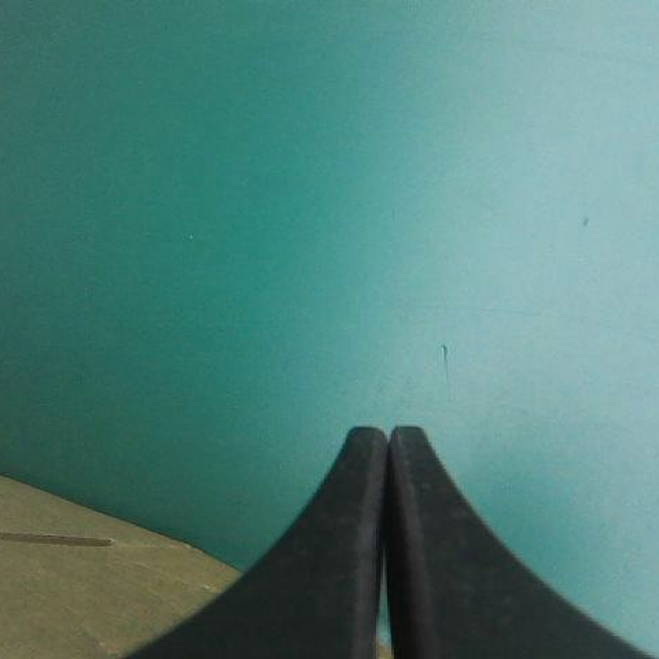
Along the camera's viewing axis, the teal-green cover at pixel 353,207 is 35 centimeters out.
